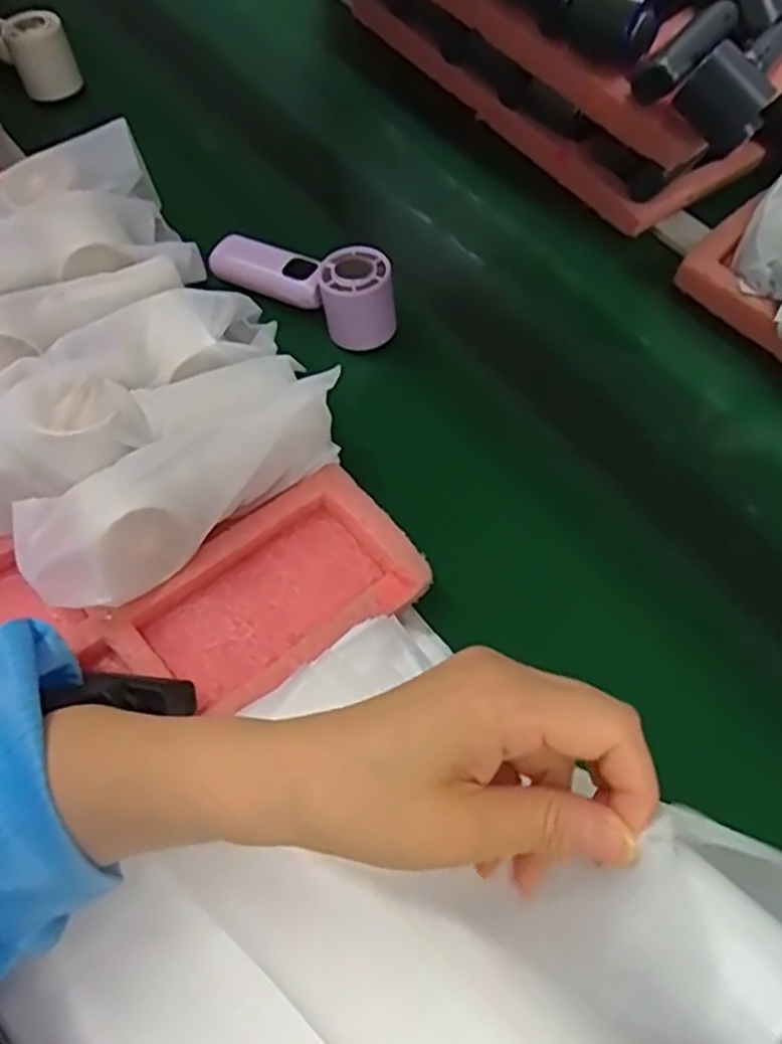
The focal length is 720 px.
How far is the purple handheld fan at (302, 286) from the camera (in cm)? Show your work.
Endpoints: (208, 266), (392, 283)
True size: about 14.3 cm
Size in pixels = sqrt((392 - 208)^2 + (283 - 266)^2) = 185 px
Distance = focal length * true size / size in pixels = 720 * 14.3 / 185 = 55.7 cm
